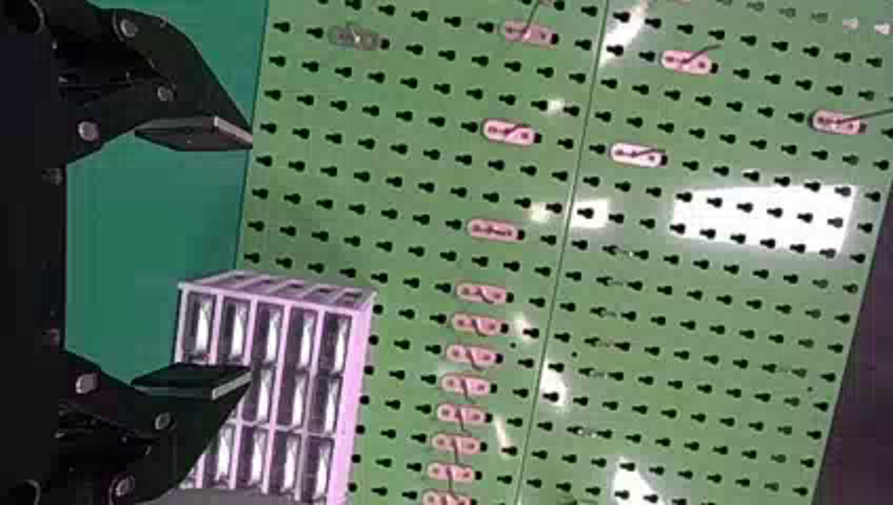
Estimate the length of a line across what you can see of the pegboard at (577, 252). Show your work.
True size ≈ 98.2 cm
Opposite edges: (243, 252), (872, 252)
Size in pixels = 872 - 243 = 629 px
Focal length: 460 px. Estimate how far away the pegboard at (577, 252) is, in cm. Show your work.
Depth = focal length · true size / size in pixels = 460 · 98.2 / 629 = 71.8 cm
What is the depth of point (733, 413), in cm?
73.1
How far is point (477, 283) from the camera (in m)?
0.702
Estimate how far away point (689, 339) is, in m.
0.718
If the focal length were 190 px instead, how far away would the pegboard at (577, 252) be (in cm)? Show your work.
Depth = focal length · true size / size in pixels = 190 · 98.2 / 629 = 29.7 cm
